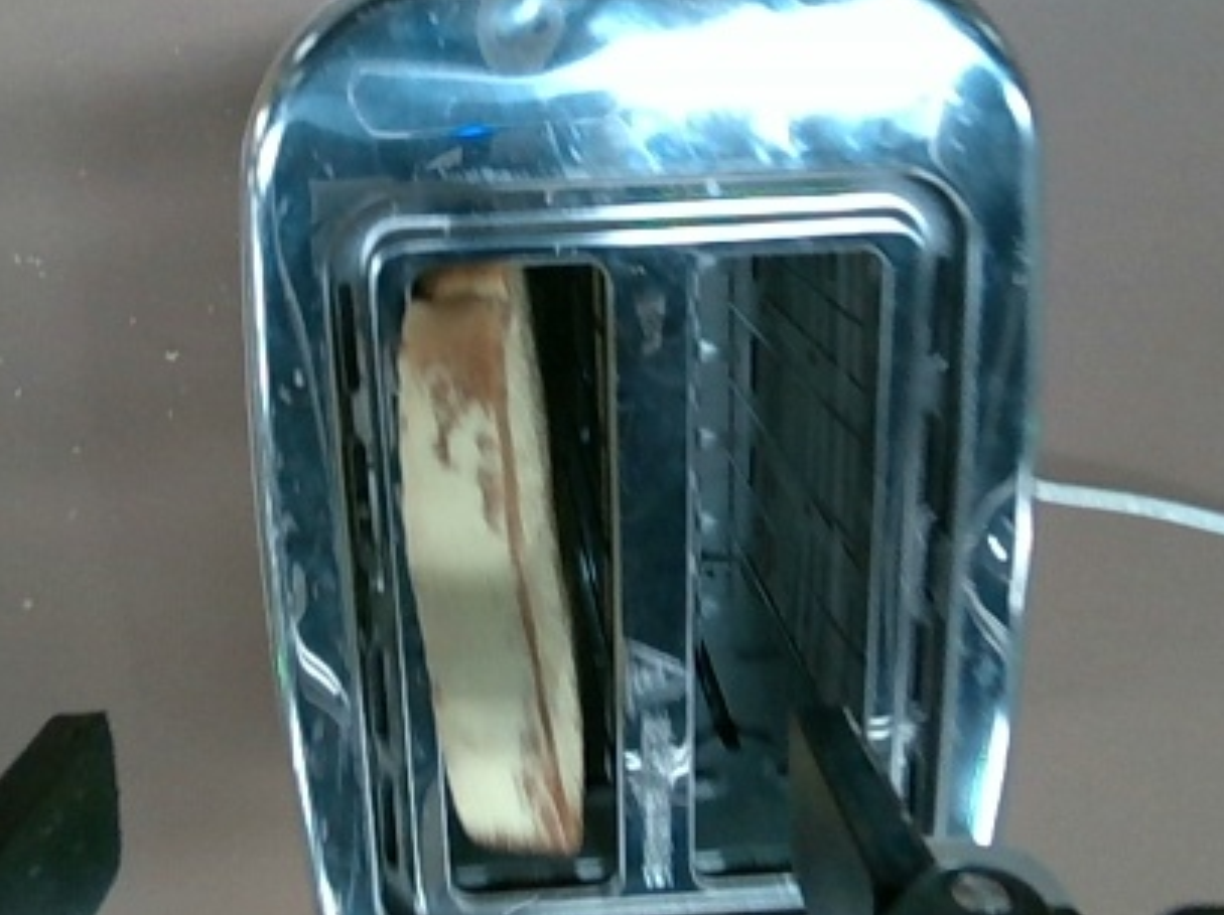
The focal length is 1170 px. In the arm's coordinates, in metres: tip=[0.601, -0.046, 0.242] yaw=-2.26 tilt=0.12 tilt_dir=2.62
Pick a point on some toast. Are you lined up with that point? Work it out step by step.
Toast: pixel (479, 578)
Where the gripper would land: (463, 554)
Gap right in the picture ≈ 0.002 m
Gap up in the picture ≈ -0.004 m
Picture right, in the arm's axes = (cos(yaw), sin(yaw)) = (cos(-2.26), sin(-2.26)) = (-0.636, -0.772)
Picture up, in the arm's axes = (-sin(yaw), cos(yaw)) = (0.772, -0.636)
Move = gap right × picture right + gap up × picture up = 0.002 × (-0.636, -0.772) + (-0.004) × (0.772, -0.636) = (-0.004, 0.001) m
New position = tip + move = (0.601, -0.046) + (-0.004, 0.001) = (0.597, -0.045) m
Length of the move = √((-0.004)² + 0.001²) = 0.004 m
Lined up (within 0.02 m)? 0.004 < 0.02, so yes
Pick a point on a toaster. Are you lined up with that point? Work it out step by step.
Toaster: pixel (947, 336)
Where the gripper would land: (463, 554)
Gap right in the picture ≈ 0.093 m
Gap up in the picture ≈ 0.039 m
Picture right, in the arm's axes = (cos(yaw), sin(yaw)) = (cos(-2.26), sin(-2.26)) = (-0.636, -0.772)
Picture up, in the arm's axes = (-sin(yaw), cos(yaw)) = (0.772, -0.636)
Move = gap right × picture right + gap up × picture up = 0.093 × (-0.636, -0.772) + 0.039 × (0.772, -0.636) = (-0.029, -0.097) m
New position = tip + move = (0.601, -0.046) + (-0.029, -0.097) = (0.572, -0.143) m
Length of the move = √((-0.029)² + (-0.097)²) = 0.101 m
Lined up (within 0.02 m)? 0.101 ≥ 0.02, so no
